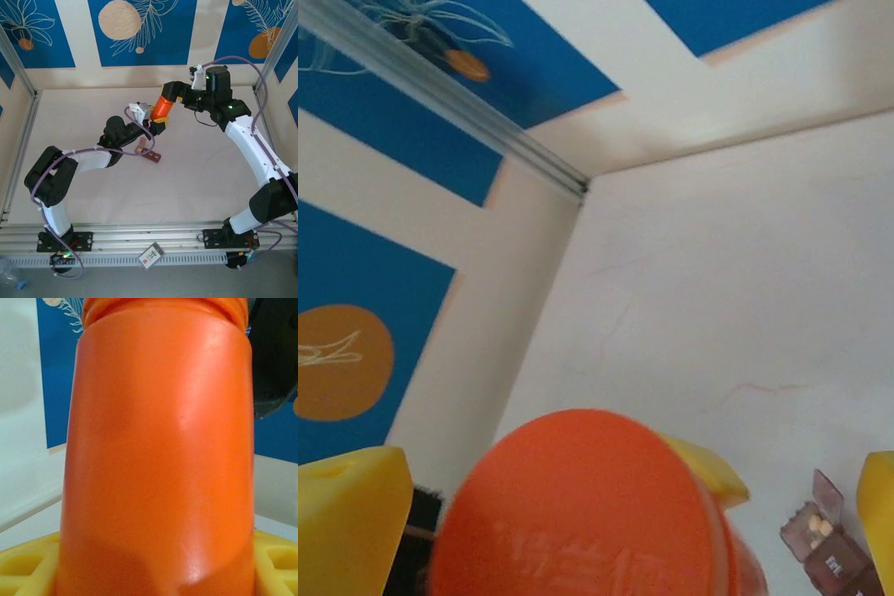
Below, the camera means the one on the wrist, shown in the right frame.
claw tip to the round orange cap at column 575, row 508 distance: 2 cm
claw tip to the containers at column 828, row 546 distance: 32 cm
